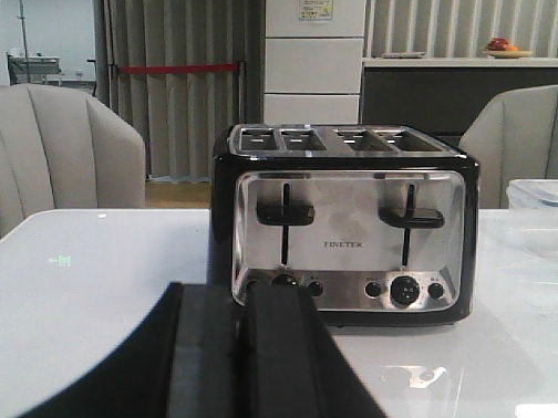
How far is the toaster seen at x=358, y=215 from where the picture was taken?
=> Estimated at 20.2 inches.
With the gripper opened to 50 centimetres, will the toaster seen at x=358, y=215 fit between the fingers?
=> yes
